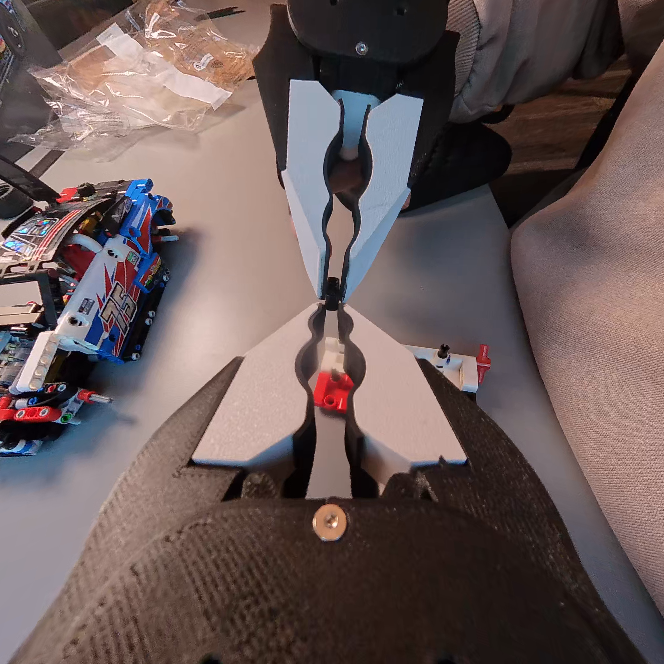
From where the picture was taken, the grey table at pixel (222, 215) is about 12.0 in away.
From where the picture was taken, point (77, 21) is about 26.4 in away.
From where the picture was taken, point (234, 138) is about 15.5 in away.
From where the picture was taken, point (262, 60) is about 5.1 in away.
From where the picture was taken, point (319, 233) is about 5.4 in away.
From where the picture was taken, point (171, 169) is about 14.5 in away.
